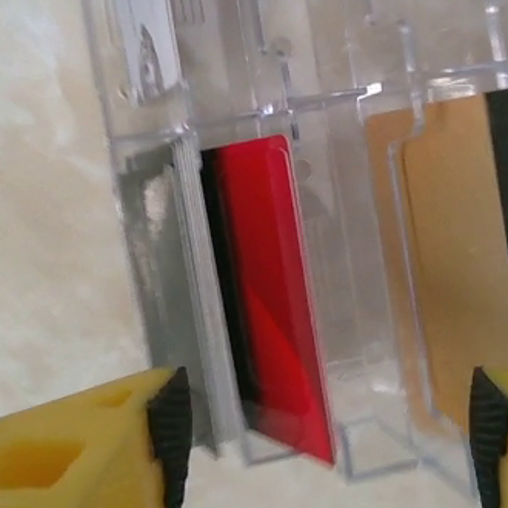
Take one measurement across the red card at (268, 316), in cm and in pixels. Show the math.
Actual size ≈ 8.5 cm
Edge pixels: (242, 142), (289, 447)
Size in pixels = sqrt((289 - 242)^2 + (447 - 142)^2) = 309 px
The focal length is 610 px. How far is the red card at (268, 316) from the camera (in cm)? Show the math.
Depth = focal length * actual size / size in pixels = 610 * 8.5 / 309 = 16.8 cm
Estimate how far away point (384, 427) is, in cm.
23.5
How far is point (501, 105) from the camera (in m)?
0.134
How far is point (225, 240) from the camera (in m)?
0.171
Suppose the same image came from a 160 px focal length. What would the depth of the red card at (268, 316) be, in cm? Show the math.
Depth = focal length * actual size / size in pixels = 160 * 8.5 / 309 = 4.4 cm
